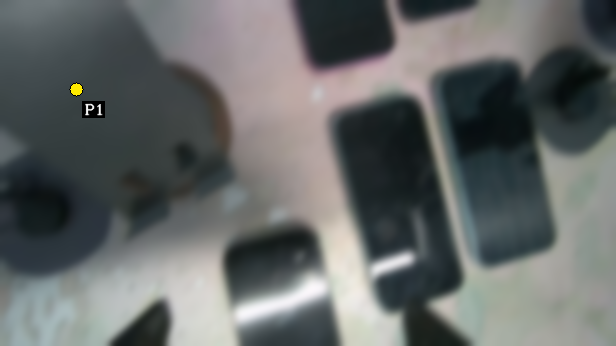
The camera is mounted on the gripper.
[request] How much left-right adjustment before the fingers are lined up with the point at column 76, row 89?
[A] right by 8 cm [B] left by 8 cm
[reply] B
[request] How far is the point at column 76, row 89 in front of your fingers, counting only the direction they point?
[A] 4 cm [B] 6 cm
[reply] A
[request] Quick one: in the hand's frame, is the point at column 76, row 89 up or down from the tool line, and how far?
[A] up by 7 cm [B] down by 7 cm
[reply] A
